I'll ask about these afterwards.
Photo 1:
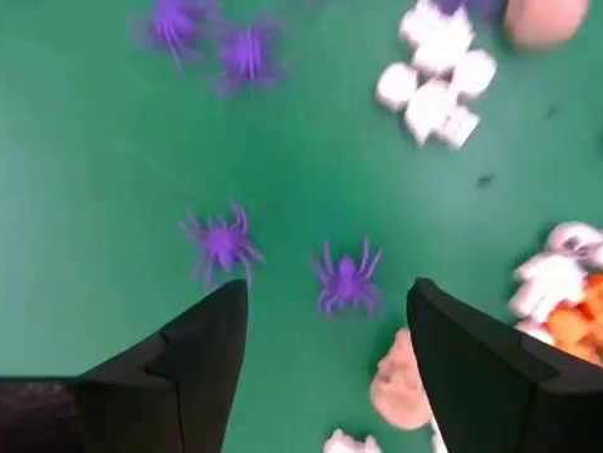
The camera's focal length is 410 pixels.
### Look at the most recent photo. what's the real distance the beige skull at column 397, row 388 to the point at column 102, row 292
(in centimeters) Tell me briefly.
roughly 12.0 cm

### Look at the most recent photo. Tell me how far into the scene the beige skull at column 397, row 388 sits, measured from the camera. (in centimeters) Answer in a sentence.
The camera is 14.3 cm from the beige skull at column 397, row 388.

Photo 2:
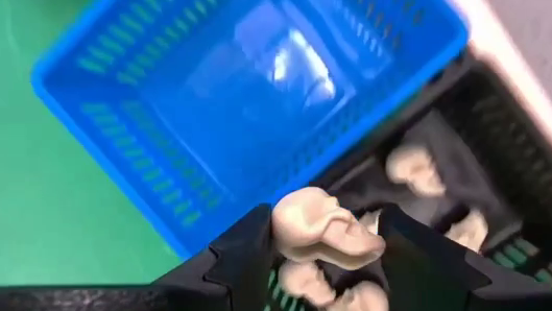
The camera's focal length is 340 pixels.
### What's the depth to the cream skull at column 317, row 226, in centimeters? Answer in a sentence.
It's 9.4 cm away.

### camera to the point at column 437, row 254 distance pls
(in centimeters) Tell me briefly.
Approximately 7.0 cm.

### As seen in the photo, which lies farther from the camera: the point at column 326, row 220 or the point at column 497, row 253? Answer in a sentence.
The more distant is the point at column 497, row 253.

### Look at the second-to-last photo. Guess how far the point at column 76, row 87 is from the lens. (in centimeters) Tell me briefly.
15.5 cm, roughly.

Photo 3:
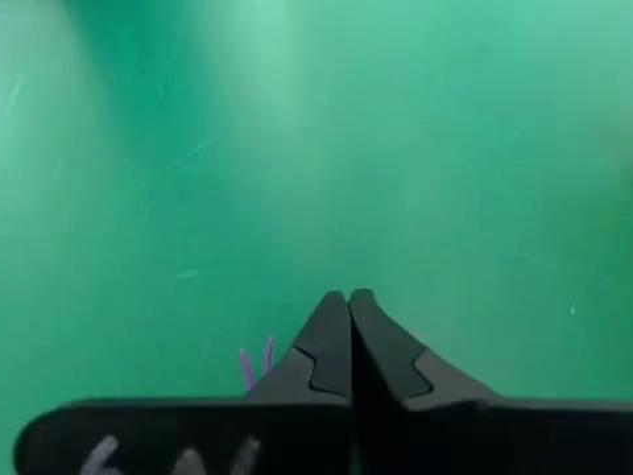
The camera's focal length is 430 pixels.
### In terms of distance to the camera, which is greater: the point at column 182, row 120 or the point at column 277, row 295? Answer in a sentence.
The point at column 182, row 120 is more distant.

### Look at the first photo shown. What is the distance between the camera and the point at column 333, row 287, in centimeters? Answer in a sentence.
The camera is 15.5 cm from the point at column 333, row 287.

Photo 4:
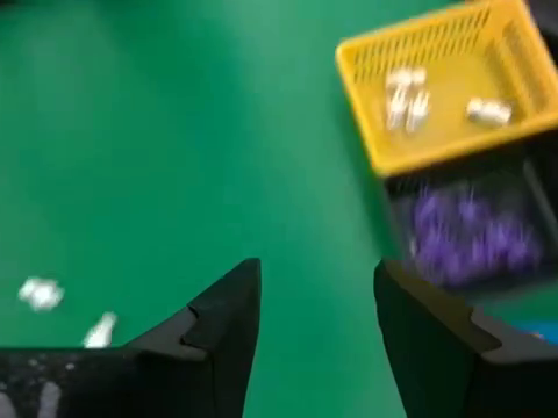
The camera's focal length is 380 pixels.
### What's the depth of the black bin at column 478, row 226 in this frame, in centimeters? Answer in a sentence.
Its depth is about 31.5 cm.

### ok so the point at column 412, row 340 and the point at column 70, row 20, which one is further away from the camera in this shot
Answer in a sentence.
The point at column 70, row 20 lies farther out.

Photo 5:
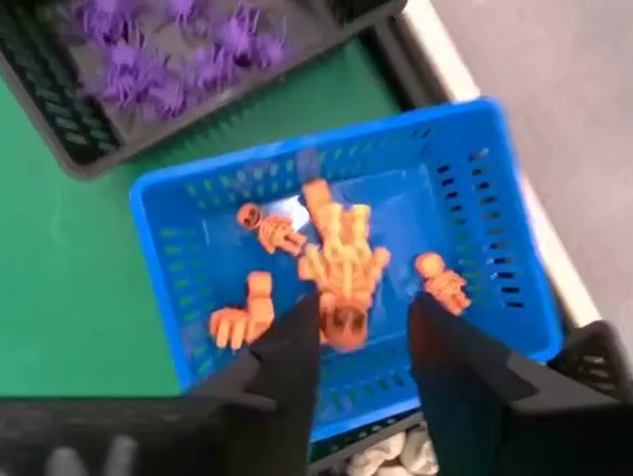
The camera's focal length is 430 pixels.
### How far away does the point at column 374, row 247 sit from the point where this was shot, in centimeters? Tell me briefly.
22.3 cm or so.

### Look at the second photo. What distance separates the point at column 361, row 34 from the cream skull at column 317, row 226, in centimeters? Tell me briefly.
Around 12.6 cm, point to point.

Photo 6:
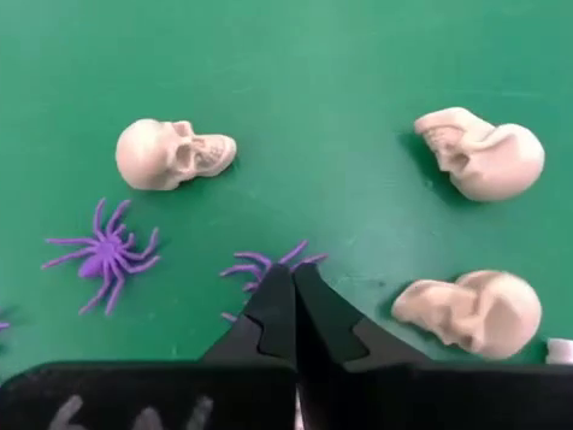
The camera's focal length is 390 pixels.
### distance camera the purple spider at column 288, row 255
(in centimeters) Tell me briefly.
11.2 cm.

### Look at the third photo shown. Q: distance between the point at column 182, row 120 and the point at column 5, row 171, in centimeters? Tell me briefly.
Estimated: 6.3 cm.

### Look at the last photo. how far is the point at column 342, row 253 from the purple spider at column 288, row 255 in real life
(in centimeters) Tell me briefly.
Straight line: 1.6 cm.

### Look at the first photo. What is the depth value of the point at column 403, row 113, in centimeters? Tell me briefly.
Close to 14.6 cm.

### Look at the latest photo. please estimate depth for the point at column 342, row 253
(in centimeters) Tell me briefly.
About 11.4 cm.

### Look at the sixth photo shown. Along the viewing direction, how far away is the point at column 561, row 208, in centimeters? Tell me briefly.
Around 11.9 cm.

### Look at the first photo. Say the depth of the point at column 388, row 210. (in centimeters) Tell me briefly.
About 15.1 cm.

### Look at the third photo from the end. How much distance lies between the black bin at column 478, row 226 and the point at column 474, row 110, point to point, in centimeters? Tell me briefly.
Best guess: 10.4 cm.

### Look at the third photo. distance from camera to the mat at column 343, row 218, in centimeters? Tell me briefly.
Approximately 12.7 cm.

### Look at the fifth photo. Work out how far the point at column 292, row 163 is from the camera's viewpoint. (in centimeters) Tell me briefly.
17.6 cm.

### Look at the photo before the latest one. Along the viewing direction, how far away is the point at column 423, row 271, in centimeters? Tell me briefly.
Roughly 22.2 cm.

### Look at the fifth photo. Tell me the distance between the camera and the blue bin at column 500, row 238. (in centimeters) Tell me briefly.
19.4 cm from the camera.

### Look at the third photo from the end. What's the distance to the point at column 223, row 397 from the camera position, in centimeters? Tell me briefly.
6.8 cm.

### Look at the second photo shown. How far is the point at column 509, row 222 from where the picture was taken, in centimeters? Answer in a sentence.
It's about 17.8 cm away.

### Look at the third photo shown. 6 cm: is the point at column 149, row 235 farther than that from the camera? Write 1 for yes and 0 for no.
1

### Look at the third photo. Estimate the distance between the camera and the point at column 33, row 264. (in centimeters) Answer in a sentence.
The depth is 12.4 cm.

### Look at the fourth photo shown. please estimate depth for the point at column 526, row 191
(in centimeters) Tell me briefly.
31.9 cm, roughly.

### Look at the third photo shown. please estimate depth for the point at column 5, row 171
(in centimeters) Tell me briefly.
About 14.3 cm from the camera.

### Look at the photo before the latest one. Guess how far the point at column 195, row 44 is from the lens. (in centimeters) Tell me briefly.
Depth: 21.1 cm.

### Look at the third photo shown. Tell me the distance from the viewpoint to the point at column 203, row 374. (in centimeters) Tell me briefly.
Approximately 10.5 cm.

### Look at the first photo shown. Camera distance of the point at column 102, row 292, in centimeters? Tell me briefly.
Roughly 16.2 cm.

